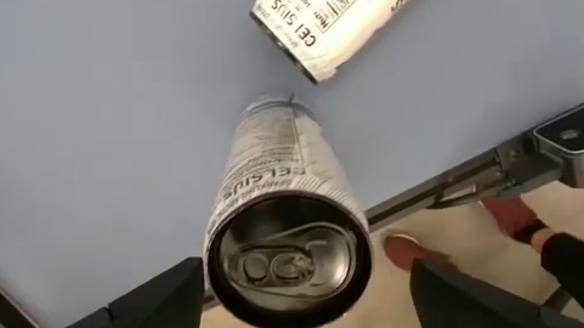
Only counting the approach direction, the silver can near x=287, y=258 is forward of the fingertip plane by 13 mm.
The left/right gap between the gripper fingers and the silver can near x=287, y=258 measures 5 mm to the left.
